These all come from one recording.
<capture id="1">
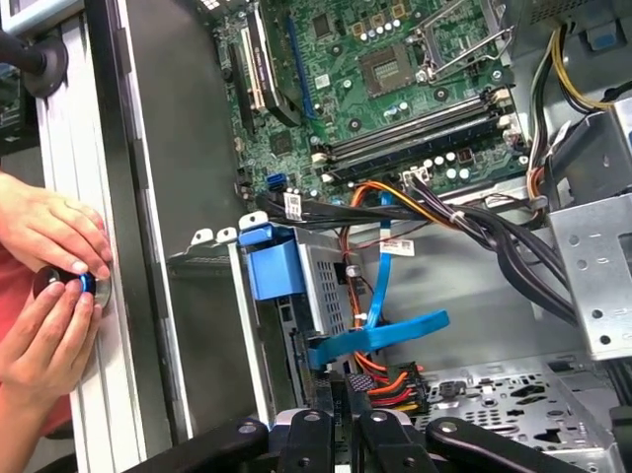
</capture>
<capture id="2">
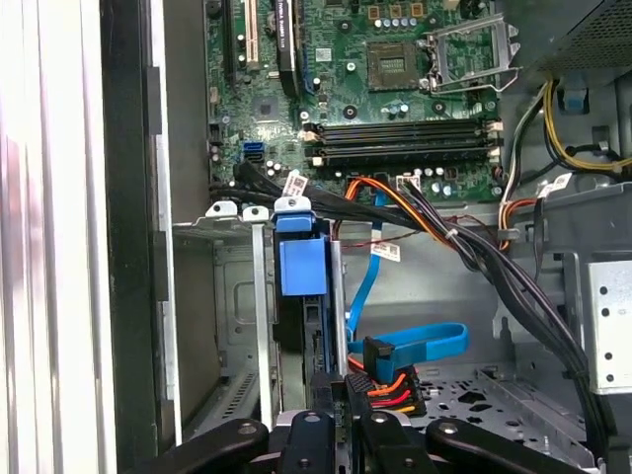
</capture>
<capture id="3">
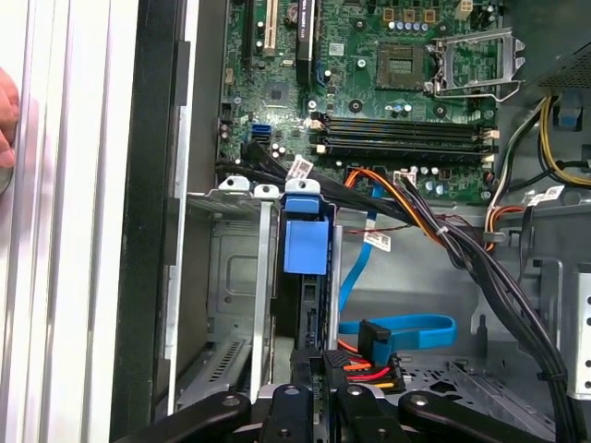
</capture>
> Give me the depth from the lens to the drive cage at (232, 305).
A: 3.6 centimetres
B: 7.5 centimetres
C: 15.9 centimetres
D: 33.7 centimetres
D: 33.7 centimetres
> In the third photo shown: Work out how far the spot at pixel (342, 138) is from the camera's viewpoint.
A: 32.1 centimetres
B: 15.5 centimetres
A: 32.1 centimetres
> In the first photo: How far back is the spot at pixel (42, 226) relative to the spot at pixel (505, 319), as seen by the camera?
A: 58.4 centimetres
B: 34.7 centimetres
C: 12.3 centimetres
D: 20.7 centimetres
C: 12.3 centimetres
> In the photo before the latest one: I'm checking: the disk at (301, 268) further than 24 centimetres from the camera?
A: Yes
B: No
B: No
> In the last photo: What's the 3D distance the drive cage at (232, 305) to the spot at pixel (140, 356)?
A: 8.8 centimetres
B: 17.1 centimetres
B: 17.1 centimetres
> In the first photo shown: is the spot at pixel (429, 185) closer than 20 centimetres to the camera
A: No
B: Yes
A: No
